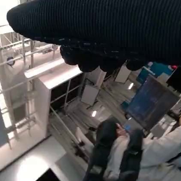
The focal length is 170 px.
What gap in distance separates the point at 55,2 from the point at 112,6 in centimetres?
2.4

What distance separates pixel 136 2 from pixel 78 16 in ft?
0.068

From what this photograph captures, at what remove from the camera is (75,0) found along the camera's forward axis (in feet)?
0.205

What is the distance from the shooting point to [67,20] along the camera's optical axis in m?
0.066

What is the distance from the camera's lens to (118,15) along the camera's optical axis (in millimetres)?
57

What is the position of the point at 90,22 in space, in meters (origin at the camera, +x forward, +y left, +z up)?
(0.062, 0.000, 0.025)

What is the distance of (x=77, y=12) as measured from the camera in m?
0.063

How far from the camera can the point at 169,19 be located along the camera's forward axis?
51mm

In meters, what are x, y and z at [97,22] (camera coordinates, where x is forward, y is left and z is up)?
(0.061, -0.002, 0.024)

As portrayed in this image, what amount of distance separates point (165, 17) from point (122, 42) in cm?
1.5

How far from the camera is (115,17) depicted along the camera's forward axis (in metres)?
0.058

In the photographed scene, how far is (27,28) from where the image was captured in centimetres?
7.6

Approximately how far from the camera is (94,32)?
64mm

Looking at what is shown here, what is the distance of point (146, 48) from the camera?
0.191ft

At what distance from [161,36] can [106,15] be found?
0.020 metres

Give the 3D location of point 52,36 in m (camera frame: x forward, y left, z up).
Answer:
(0.075, 0.016, 0.023)

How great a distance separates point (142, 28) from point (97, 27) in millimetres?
16
